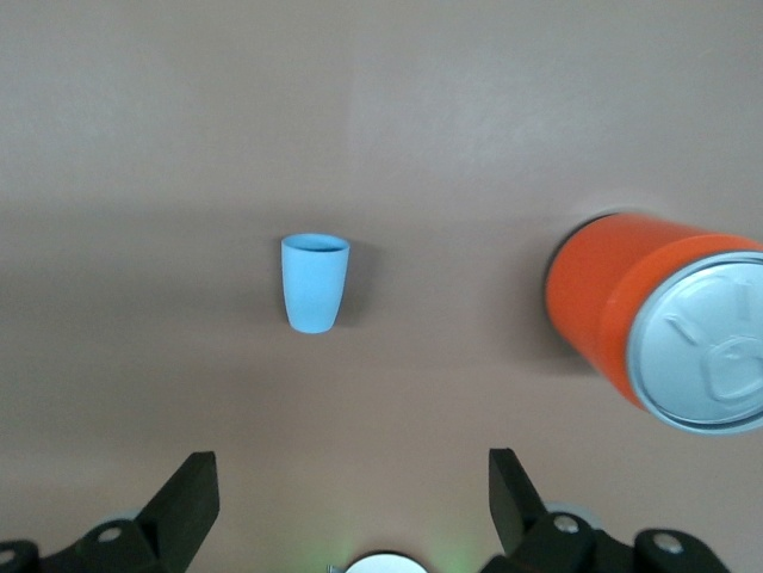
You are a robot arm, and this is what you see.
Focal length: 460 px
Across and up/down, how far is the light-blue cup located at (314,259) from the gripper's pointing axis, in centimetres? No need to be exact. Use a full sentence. The in-plane displacement from the gripper axis to the light-blue cup located at (314,259) amounts to 6 cm to the left and 5 cm up.
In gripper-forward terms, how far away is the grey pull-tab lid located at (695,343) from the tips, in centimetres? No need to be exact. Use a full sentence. Looking down the gripper's axis, the fingertips are behind the grey pull-tab lid located at (695,343) by 22 cm.
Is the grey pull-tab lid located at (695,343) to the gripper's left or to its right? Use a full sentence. The grey pull-tab lid located at (695,343) is positioned to the gripper's right.
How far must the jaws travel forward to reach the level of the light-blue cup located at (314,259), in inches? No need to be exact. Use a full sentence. Ignoring sideways offset, the light-blue cup located at (314,259) is ahead of the fingertips along the gripper's pointing direction by 14 in.
